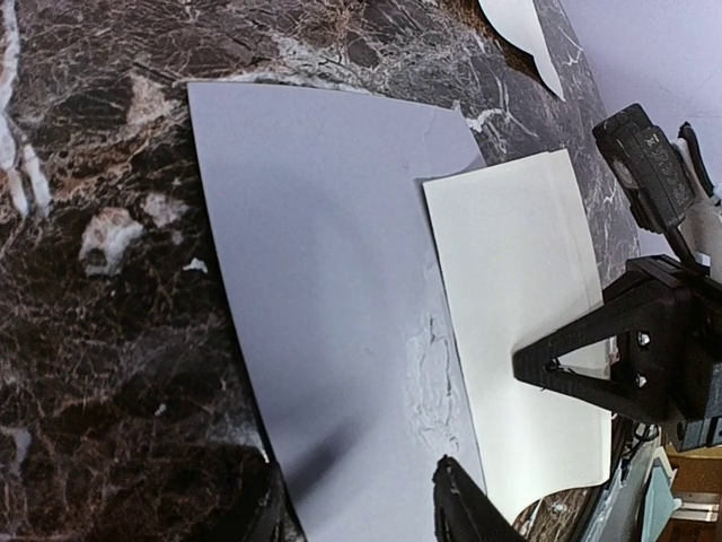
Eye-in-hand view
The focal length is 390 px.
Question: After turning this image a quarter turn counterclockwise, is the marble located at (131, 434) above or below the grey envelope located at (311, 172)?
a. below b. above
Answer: a.

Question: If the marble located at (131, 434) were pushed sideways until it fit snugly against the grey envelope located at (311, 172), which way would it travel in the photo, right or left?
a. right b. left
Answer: a.

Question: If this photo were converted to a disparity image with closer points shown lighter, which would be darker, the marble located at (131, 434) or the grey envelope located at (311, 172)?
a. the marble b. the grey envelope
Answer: b.

